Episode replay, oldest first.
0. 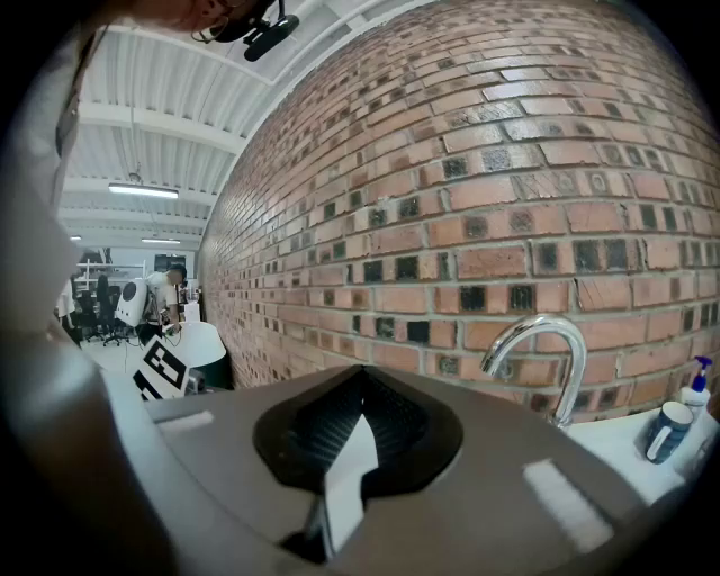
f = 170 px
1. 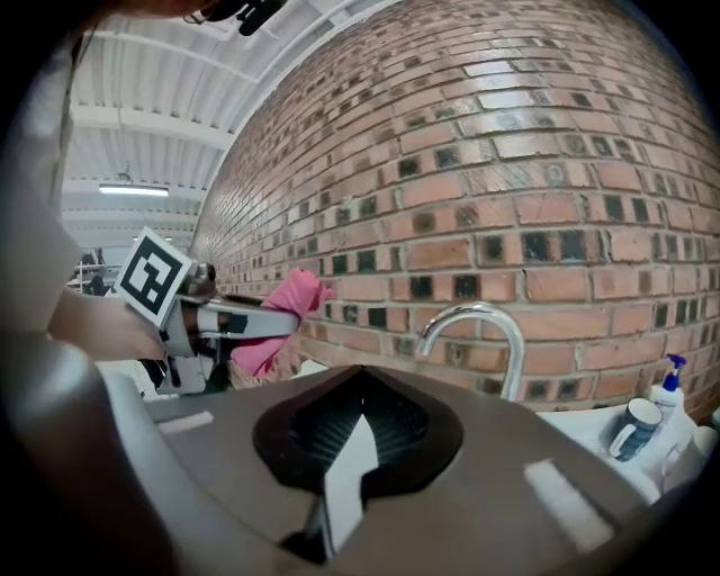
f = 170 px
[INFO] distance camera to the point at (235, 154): 104 cm
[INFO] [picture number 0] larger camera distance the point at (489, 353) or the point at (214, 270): the point at (214, 270)
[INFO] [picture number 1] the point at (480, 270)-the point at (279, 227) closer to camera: the point at (480, 270)
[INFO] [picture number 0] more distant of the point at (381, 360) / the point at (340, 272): the point at (340, 272)
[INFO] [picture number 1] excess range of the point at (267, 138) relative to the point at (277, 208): 9 cm
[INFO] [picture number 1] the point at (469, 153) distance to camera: 23 cm
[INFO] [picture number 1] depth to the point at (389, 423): 8 cm
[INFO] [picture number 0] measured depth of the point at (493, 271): 23 cm
